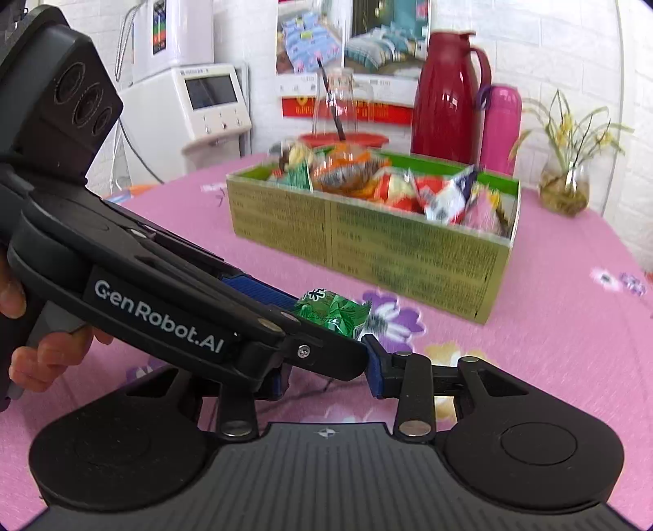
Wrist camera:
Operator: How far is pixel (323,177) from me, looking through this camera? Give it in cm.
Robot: 27.9 cm.
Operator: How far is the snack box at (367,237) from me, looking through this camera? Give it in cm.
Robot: 22.7 cm.
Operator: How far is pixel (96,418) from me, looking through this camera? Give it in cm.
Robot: 4.7 cm.
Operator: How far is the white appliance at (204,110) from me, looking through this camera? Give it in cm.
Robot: 66.1 cm.
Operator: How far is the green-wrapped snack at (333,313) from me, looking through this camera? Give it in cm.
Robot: 12.8 cm.
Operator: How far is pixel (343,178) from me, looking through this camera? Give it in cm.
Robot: 27.9 cm.
